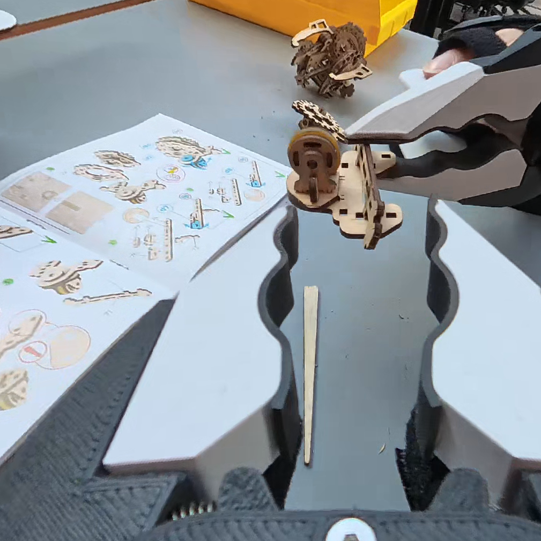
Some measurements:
The camera sees the point at (5, 64) at a depth of 17 inches.
Weighing the point at (167, 147) against the point at (494, 417) for camera distance, the nearer is the point at (494, 417).
The camera is separated from the point at (469, 52) by 7 inches.
The distance from the camera to the point at (305, 413) is 8 inches.
Seen from the camera, the point at (133, 160) lies at a depth of 13 inches.
